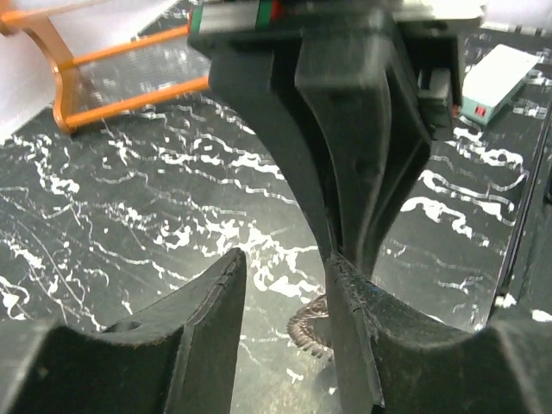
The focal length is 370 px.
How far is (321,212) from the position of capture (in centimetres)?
14.0

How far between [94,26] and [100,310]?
0.533 metres

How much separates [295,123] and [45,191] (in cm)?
51.3

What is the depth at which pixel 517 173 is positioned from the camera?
41.0cm

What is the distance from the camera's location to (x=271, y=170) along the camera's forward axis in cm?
46.9

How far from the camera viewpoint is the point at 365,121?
0.313 ft

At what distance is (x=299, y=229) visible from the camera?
0.411m

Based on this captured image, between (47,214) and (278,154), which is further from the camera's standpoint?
(47,214)

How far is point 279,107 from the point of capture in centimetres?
10.1

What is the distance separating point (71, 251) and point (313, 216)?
0.397 m

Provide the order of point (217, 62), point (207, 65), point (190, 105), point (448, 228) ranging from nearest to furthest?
point (217, 62)
point (448, 228)
point (190, 105)
point (207, 65)

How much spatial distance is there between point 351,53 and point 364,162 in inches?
1.47

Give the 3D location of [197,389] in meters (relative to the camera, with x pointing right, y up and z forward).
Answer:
(-0.014, -0.032, 0.065)

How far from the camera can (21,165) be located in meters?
0.551

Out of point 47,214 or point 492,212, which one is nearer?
point 492,212

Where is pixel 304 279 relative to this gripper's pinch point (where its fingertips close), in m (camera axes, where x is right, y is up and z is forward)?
(0.026, -0.054, 0.227)

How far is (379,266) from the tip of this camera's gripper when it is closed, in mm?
248

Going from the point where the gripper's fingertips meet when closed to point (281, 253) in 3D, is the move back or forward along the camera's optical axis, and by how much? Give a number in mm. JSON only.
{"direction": "forward", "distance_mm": 249}

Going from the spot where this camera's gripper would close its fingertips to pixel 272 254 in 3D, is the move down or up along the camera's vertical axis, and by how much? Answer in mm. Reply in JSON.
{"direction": "down", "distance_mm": 31}

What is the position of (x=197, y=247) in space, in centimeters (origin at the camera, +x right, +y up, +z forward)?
(-8.6, -4.6, 41.9)

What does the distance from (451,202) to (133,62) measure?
1.841 feet

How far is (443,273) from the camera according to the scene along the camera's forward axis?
0.356 metres

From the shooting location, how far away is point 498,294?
33.9 cm

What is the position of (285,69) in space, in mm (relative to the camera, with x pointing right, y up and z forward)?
(3, 37, 100)

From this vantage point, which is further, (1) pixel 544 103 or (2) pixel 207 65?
(2) pixel 207 65

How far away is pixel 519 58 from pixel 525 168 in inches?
6.60

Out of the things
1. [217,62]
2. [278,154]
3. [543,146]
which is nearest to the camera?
[217,62]
